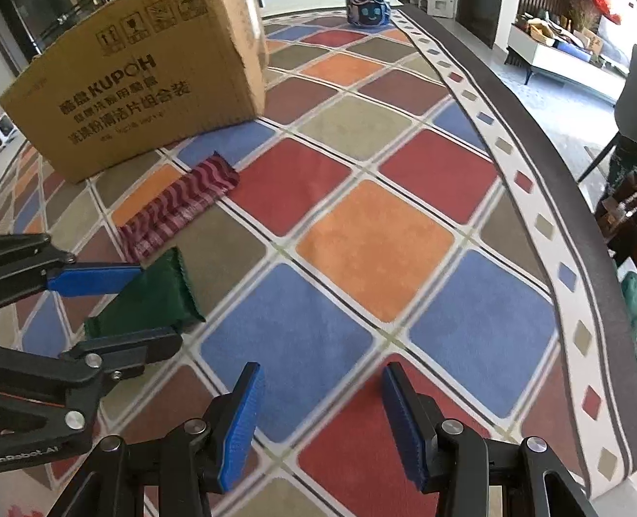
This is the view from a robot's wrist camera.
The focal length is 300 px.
For this image, determine the depth of the table at [368, 240].
a: 161 mm
b: 76 mm
=> a
How far does point [276, 507] lie from the point of view of this shot?
a: 160 mm
b: 96 mm
c: 57 mm
d: 268 mm
=> b
Determine whether point [550, 342] is positioned at a distance of less than 270 mm from the camera.
a: Yes
b: No
=> a
Estimate the distance from the camera to point [228, 205].
a: 91 mm
b: 187 mm
=> b
I'm trying to tell which is farther from the camera, point [354, 355] or point [391, 436].
a: point [391, 436]
b: point [354, 355]
=> b
Can you tell how far point [487, 407] is from the camera?
a: 213 mm
b: 109 mm
c: 804 mm
d: 414 mm
=> b
